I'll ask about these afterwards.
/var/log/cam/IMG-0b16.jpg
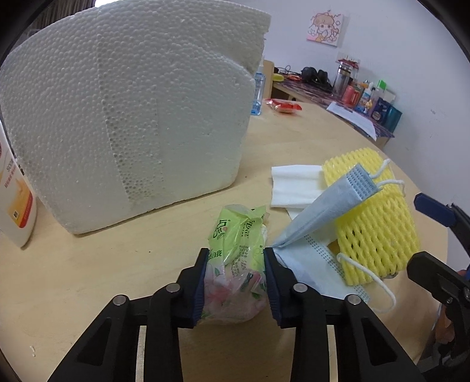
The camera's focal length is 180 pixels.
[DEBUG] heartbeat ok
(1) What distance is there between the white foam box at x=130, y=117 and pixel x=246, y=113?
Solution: About 78 millimetres.
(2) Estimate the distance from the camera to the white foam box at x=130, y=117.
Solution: About 83 millimetres.
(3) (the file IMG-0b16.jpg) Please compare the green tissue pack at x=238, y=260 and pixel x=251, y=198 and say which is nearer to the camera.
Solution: The green tissue pack at x=238, y=260.
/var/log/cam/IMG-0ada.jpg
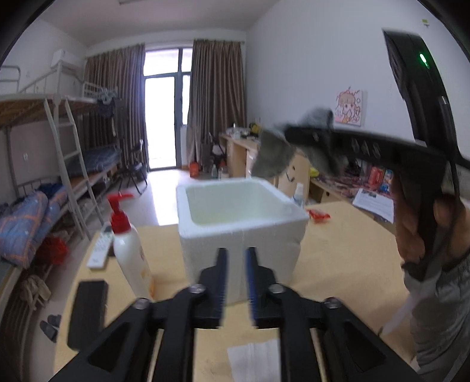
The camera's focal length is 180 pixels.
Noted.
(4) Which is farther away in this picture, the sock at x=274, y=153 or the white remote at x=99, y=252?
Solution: The white remote.
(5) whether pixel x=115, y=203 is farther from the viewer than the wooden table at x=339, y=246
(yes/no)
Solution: No.
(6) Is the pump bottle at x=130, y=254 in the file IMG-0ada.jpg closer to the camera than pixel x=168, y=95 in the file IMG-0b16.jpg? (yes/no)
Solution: No.
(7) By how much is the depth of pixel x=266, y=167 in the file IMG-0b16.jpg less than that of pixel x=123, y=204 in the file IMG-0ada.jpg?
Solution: 1959 millimetres.
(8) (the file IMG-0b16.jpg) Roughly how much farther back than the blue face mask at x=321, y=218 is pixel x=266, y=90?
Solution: About 671 millimetres.
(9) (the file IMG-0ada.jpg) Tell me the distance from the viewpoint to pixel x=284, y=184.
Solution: About 1219 millimetres.
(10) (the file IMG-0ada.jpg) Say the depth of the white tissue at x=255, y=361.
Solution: About 171 millimetres.
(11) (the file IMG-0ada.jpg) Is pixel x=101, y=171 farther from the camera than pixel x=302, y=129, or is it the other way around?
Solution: Pixel x=101, y=171.
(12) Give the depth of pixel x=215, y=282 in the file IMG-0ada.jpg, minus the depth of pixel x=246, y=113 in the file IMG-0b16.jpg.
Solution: -42 millimetres.
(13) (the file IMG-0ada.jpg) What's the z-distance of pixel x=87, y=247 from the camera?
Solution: About 1304 millimetres.
